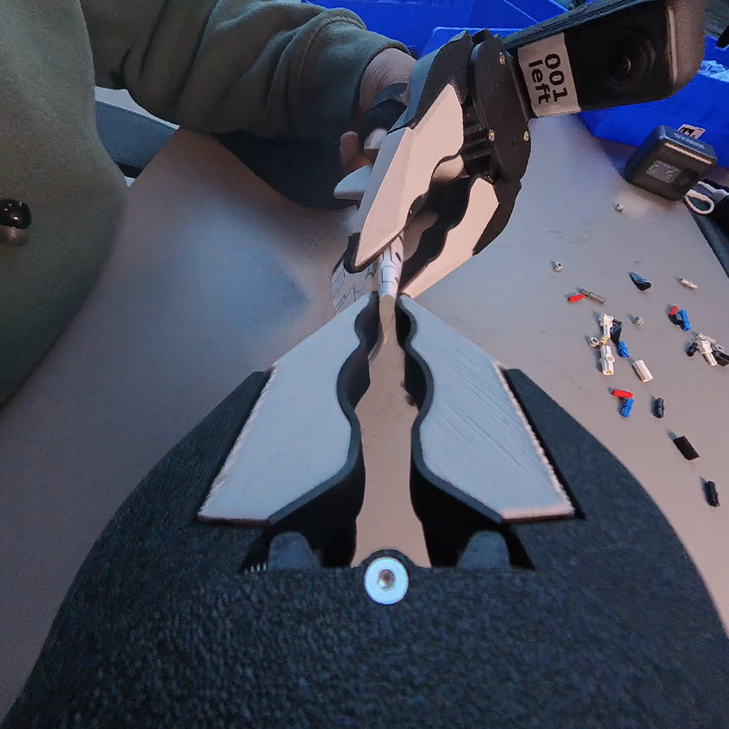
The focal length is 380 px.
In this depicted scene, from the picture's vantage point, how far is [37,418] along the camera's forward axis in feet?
0.67

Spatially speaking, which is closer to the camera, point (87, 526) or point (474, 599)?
point (474, 599)

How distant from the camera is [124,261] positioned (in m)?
0.26

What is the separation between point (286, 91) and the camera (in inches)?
11.01

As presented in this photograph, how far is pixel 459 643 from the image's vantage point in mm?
48

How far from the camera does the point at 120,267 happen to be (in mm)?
256

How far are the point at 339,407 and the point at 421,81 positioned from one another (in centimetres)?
15.4

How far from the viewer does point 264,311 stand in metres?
0.26

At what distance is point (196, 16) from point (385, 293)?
0.991 feet

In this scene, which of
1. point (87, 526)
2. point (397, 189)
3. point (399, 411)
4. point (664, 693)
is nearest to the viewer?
point (664, 693)

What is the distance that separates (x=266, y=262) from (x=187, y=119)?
0.528ft

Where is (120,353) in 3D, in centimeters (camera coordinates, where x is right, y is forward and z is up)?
(-13.8, 22.8, 0.8)

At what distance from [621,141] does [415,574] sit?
0.68 meters

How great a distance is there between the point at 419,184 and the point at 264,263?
15.4 centimetres

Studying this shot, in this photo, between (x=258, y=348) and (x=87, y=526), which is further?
(x=258, y=348)

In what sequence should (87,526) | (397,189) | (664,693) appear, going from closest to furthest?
1. (664,693)
2. (397,189)
3. (87,526)

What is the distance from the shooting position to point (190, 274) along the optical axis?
0.26m

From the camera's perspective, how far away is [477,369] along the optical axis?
0.10 meters

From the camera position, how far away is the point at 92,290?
0.24 m

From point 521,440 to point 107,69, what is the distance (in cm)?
40.8

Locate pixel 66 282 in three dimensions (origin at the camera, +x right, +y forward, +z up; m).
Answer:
(-0.163, 0.220, 0.047)

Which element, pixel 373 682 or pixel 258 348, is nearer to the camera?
pixel 373 682

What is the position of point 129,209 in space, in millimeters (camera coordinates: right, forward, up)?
(-168, 280, 114)
